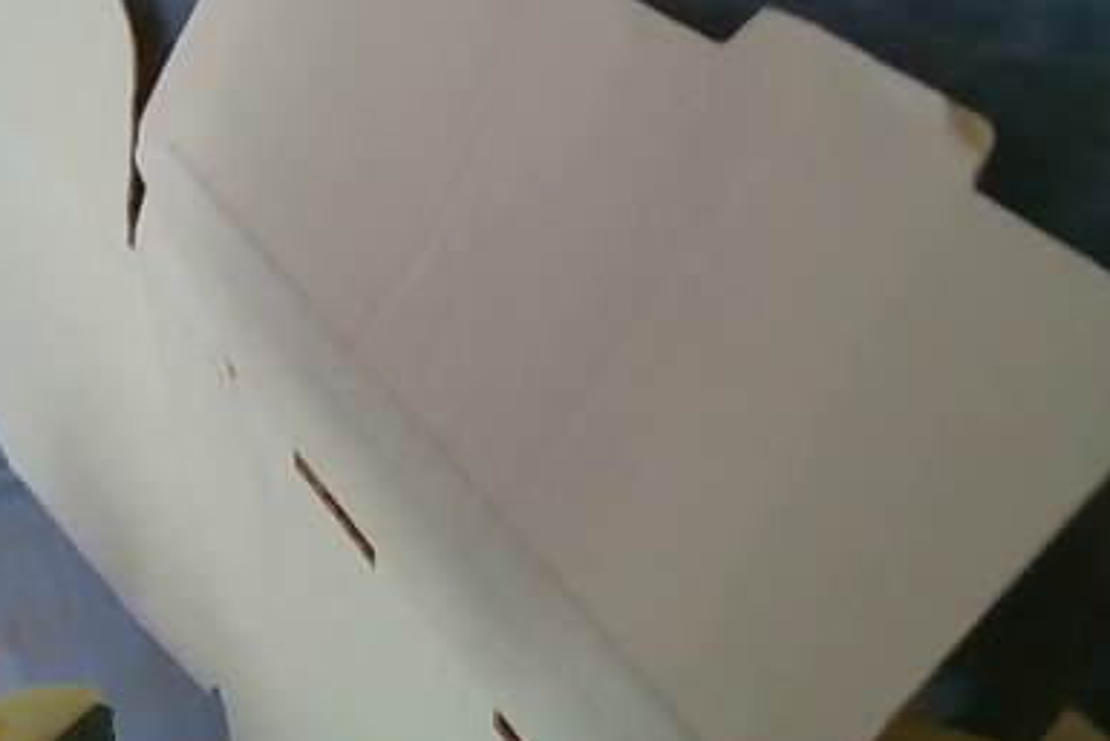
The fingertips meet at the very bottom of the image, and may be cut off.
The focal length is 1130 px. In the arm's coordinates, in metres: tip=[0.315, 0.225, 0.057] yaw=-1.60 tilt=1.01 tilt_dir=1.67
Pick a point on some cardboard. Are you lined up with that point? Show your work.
Cardboard: at (569, 399)
Going straight down, the gripper lands at: (760, 548)
Error right in the picture ~ -0.001 m
Error up in the picture ~ 0.028 m
Picture right, in the arm's axes = (cos(yaw), sin(yaw)) = (cos(-1.60), sin(-1.60)) = (-0.029, -1.000)
Picture up, in the arm's axes = (-sin(yaw), cos(yaw)) = (1.000, -0.029)
Move = error right * picture right + error up * picture up = -0.001 * (-0.029, -1.000) + 0.028 * (1.000, -0.029) = (0.028, 0.000) m
Target = tip + move = (0.315, 0.225) + (0.028, 0.000) = (0.343, 0.225) m
Length of the move = sqrt(0.028**2 + 0.000**2) = 0.028 m
Lined up (within 0.02 m)? 0.028 >= 0.02, so no
